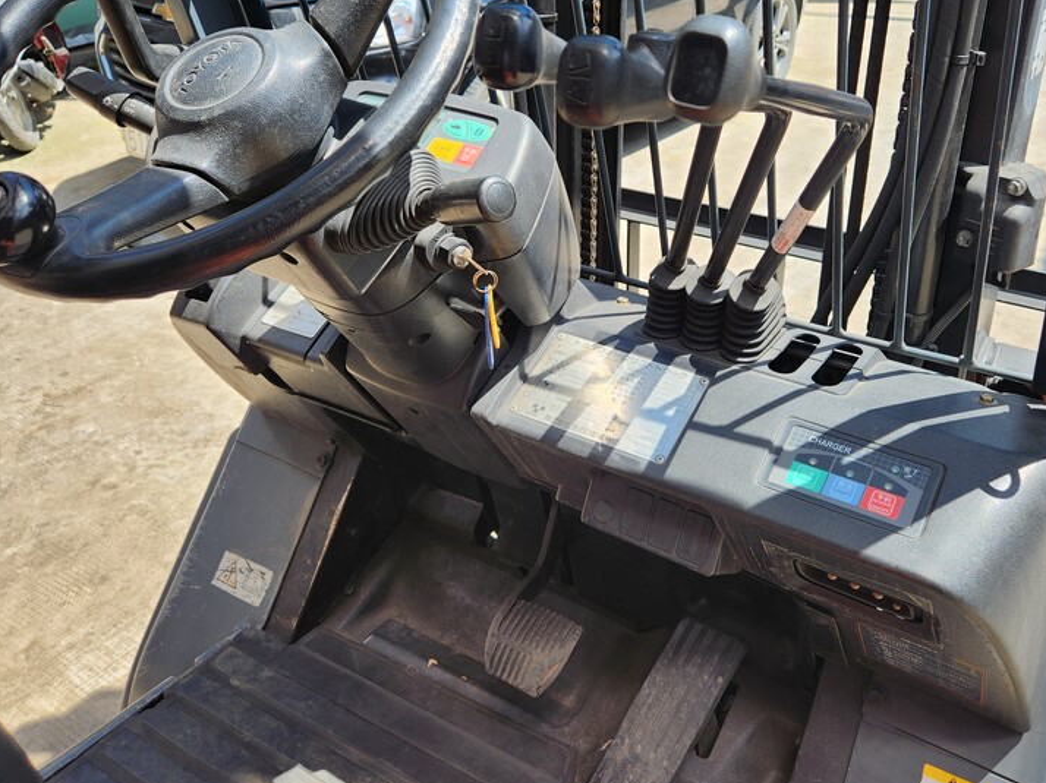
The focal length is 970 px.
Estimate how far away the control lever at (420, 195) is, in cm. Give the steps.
Edge pixels: (324, 231), (513, 188)
Actual size ≈ 13.7 cm
Size in the image = √((513 − 324)² + (231 − 188)²) = 194 px
Depth = focal length × actual size / size in the image = 970 × 13.7 / 194 = 68.5 cm
